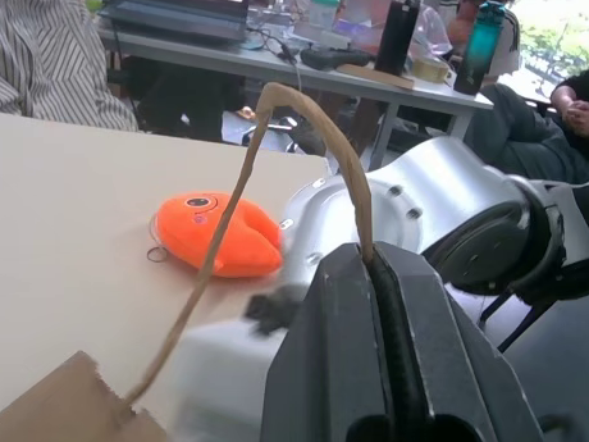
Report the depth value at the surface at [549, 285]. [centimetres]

around 28.9 cm

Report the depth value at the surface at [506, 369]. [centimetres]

around 6.4 cm

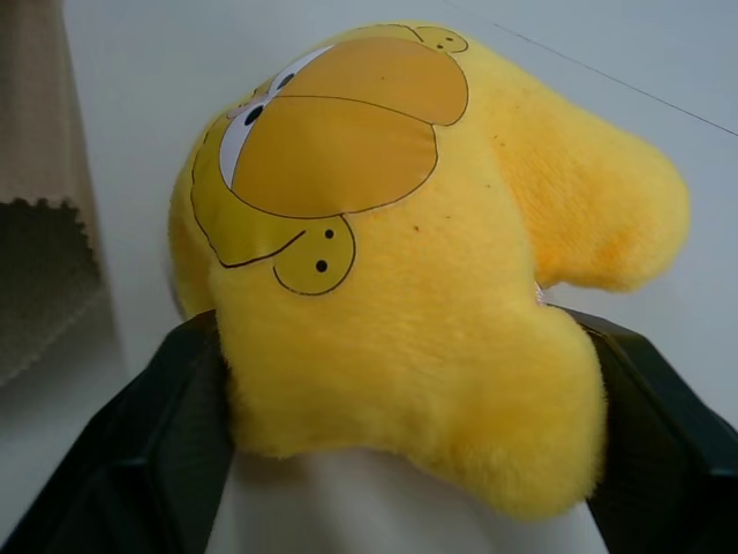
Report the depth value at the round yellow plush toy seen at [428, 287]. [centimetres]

around 7.4 cm

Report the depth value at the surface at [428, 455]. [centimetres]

around 7.0 cm

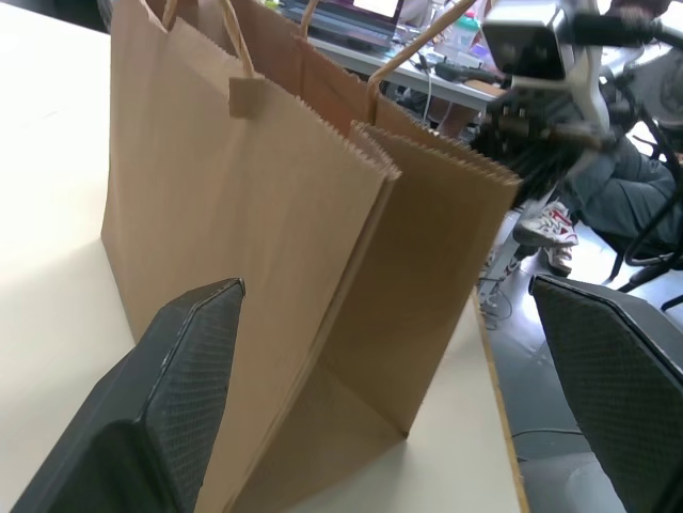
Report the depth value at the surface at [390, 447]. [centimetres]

around 23.0 cm

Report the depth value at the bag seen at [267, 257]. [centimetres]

around 13.4 cm

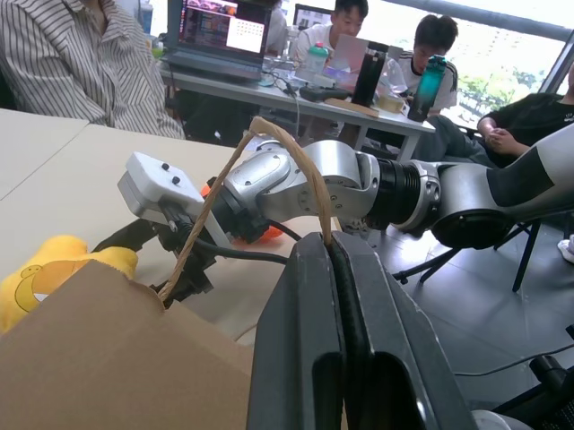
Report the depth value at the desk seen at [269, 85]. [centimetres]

around 115.3 cm

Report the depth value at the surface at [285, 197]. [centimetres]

around 31.8 cm

